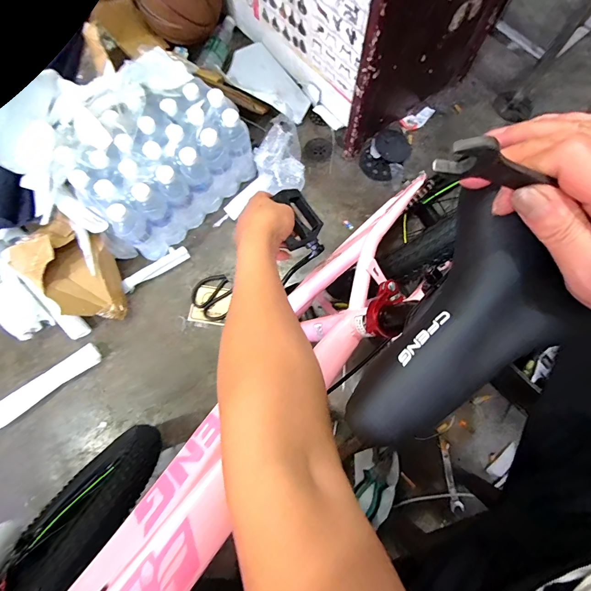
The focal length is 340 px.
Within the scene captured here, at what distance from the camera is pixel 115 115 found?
0.727m

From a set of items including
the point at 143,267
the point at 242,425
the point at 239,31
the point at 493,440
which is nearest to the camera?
the point at 242,425

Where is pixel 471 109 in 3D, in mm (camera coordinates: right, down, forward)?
(512, -541, 992)

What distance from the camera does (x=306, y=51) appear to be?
2.878ft

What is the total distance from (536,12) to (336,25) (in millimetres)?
848

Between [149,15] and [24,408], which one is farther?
[149,15]

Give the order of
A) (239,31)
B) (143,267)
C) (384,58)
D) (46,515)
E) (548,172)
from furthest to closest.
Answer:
(239,31) → (143,267) → (384,58) → (46,515) → (548,172)

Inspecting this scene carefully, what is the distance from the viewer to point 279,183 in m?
0.823

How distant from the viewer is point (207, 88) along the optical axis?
2.495 ft

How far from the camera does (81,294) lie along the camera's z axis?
82.3 cm

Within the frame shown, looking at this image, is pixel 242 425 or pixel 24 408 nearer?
pixel 242 425

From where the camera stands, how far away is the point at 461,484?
718 millimetres

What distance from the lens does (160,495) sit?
0.316 metres

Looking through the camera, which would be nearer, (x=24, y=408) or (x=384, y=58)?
(x=384, y=58)

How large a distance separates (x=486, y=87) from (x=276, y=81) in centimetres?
62.9

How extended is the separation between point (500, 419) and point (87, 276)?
1.033m

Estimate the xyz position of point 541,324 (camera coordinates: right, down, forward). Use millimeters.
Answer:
(157, 18, 218)

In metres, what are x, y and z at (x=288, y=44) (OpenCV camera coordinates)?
(-0.018, -0.676, 0.917)

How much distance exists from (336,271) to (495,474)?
59.9cm

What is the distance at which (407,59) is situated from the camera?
2.526 ft

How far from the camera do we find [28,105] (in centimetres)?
70.7

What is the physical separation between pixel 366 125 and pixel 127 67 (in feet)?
1.794

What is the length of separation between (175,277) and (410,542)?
73.1 cm
